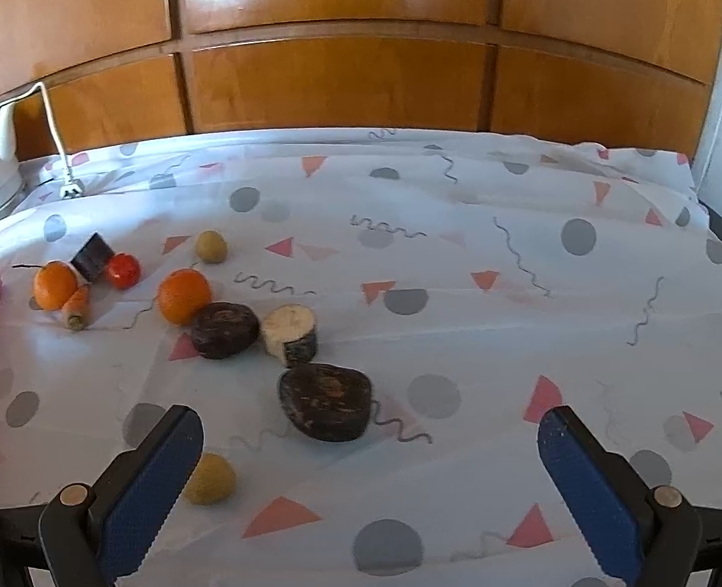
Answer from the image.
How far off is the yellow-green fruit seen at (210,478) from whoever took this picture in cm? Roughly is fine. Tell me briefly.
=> I'd say 16 cm.
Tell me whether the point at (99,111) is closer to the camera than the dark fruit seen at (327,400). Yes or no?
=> No.
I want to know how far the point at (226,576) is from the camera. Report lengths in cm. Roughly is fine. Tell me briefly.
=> That's 14 cm.
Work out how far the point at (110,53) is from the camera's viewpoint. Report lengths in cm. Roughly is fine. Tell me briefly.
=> That's 40 cm.
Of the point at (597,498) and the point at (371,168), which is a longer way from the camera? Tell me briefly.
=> That's the point at (371,168).
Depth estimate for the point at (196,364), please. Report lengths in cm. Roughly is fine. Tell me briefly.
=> Close to 24 cm.
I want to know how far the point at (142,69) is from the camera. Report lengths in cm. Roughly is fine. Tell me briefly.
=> Maybe 43 cm.
